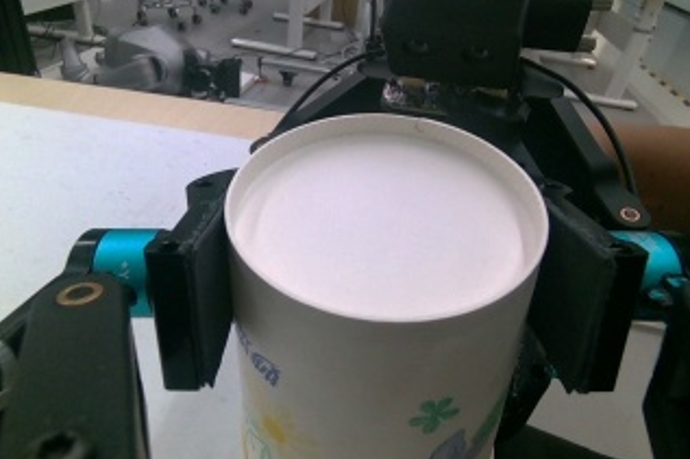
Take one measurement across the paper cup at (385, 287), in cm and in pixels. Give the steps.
Real size ≈ 5.0 cm
Edge pixels: (233, 287), (530, 287)
Size in pixels = 530 - 233 = 297 px
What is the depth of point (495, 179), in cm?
9.7
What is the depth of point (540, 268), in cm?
9.2
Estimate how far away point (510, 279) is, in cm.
7.9
